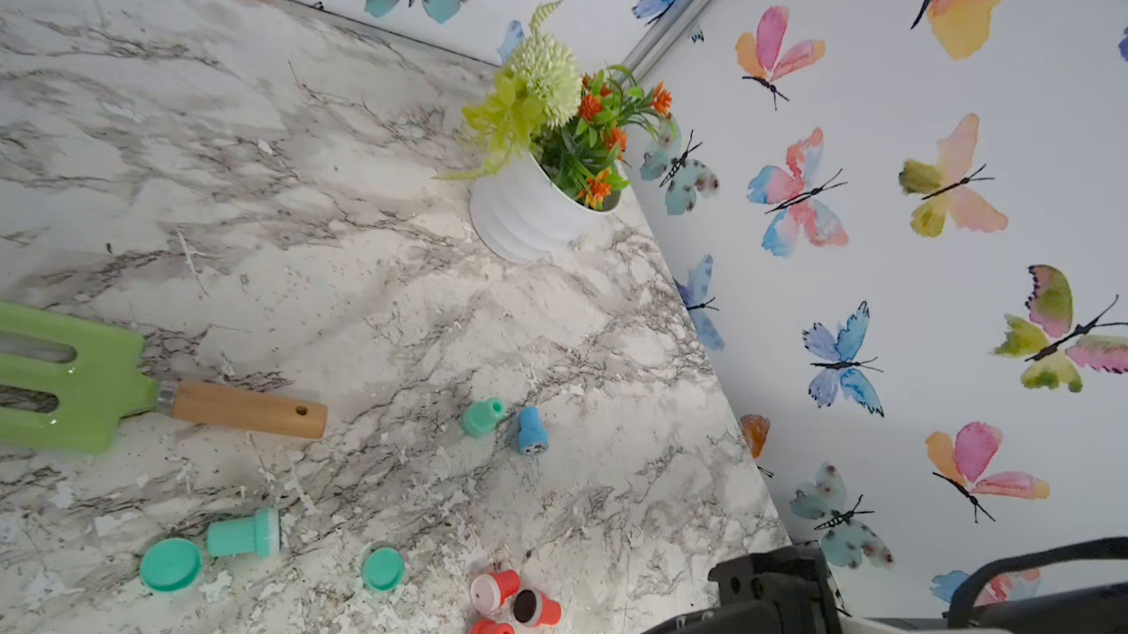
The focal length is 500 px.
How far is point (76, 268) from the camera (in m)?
0.292
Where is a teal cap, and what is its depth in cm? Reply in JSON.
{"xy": [172, 565], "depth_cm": 27.1}
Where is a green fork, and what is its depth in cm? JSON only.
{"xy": [97, 385], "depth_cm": 27.5}
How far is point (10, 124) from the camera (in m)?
0.295
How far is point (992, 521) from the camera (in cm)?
60.9
